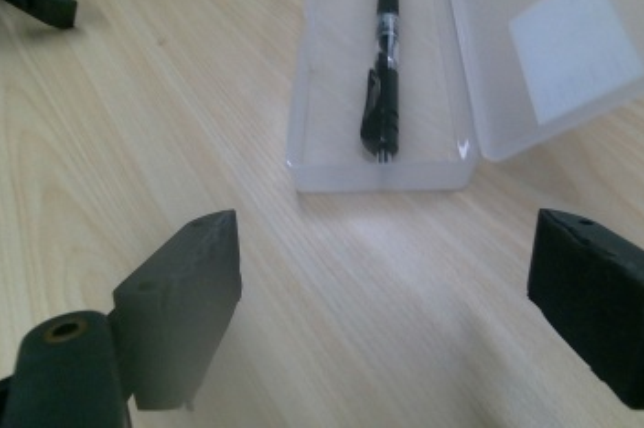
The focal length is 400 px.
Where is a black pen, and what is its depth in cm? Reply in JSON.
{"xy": [379, 130], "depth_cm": 16.5}
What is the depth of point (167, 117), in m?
0.191
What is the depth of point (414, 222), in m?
0.155
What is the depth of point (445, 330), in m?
0.134
